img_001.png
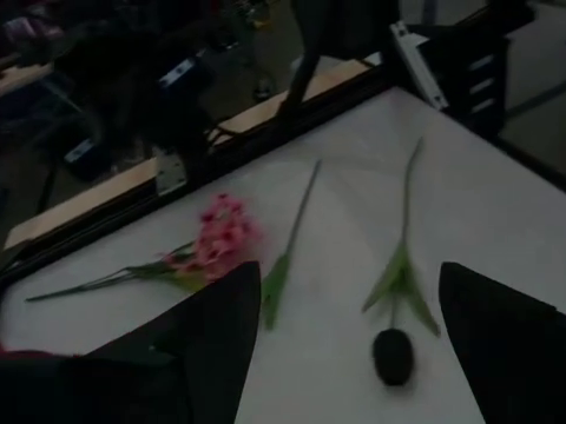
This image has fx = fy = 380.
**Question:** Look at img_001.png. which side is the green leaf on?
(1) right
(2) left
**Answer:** 1

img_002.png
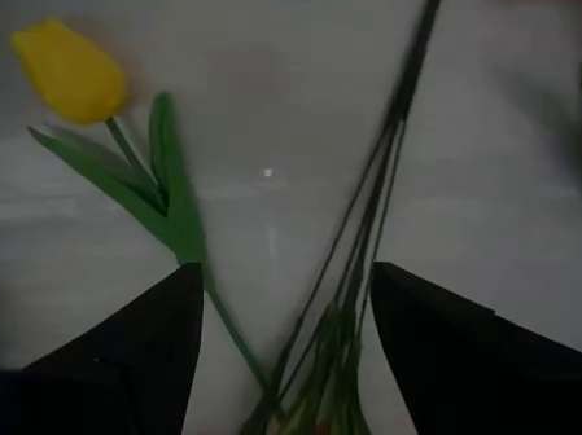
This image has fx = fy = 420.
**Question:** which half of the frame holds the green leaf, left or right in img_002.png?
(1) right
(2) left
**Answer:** 2

